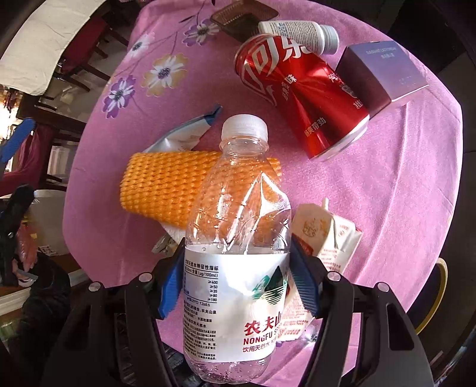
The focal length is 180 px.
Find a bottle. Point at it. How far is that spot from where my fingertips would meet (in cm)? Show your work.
Where the fingertips would meet: pixel (238, 247), depth ≈ 12.9 cm
Bottle: pixel (238, 234), depth ≈ 9.1 cm
Forward = object depth − fingertip depth = 9.1 − 12.9 = -3.8 cm
Right of the fingertips ≈ 0.0 cm
Down from the fingertips ≈ -1.7 cm
Total distance = √(forward² + right² + down²) = √((-3.8)² + 0.0² + (-1.7)²) = 4.2 cm
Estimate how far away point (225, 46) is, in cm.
17.4
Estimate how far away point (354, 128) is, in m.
0.095
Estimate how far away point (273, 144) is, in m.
0.167
